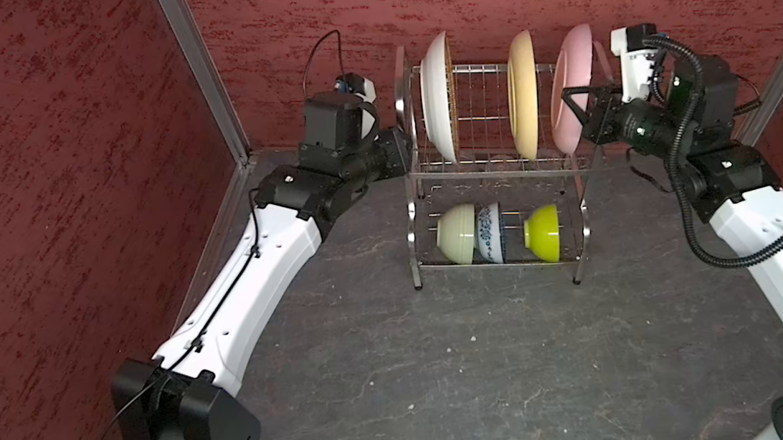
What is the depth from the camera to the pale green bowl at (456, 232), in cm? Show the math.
True size ≈ 10.1 cm
Opposite edges: (456, 204), (456, 261)
Apparent size = 261 - 204 = 57 px
Focal length ≈ 520 px
Distance from the camera = focal length × true size / apparent size = 520 × 10.1 / 57 = 92.1 cm
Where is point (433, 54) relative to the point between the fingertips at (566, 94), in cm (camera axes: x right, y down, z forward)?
-18.7, -6.0, 1.2
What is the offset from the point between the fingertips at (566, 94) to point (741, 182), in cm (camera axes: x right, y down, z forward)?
14.0, 13.1, -20.1
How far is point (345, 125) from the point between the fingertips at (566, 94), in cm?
31.6
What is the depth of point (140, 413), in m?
0.418
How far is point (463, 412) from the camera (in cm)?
85.8
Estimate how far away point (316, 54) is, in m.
1.055
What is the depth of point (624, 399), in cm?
87.4
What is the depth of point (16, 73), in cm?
64.4
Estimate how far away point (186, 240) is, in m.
1.037
